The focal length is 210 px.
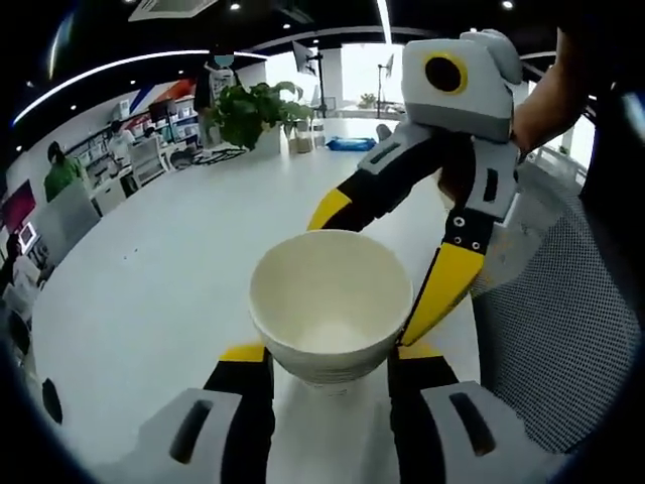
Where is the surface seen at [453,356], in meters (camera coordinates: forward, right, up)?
(0.162, 0.124, -0.114)

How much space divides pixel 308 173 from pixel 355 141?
29.7cm

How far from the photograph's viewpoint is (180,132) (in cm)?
389.5

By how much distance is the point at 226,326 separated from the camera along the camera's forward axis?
0.205 metres

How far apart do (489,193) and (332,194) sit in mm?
99

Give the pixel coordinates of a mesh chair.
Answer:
(549, 333)

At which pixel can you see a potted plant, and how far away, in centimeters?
(257, 106), 56.1 centimeters

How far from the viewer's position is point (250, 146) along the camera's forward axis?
2.197ft

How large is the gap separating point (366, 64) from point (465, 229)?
5.829 m

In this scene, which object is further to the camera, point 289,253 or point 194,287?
point 194,287

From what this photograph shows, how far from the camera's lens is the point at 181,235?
35.3cm

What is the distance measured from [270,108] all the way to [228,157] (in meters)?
0.326

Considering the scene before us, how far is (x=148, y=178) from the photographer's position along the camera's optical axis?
1943 mm

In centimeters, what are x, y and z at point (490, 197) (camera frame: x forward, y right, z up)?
(9.0, 8.9, 2.4)

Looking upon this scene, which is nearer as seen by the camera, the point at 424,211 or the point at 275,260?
the point at 275,260

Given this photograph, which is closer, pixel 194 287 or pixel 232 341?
pixel 232 341

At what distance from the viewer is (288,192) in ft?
1.503

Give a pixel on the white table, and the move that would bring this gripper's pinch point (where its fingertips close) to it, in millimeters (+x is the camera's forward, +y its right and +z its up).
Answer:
(152, 272), offset (147, -297, -3)

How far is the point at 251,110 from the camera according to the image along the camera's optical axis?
1.798 feet

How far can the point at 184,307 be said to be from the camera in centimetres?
22.2
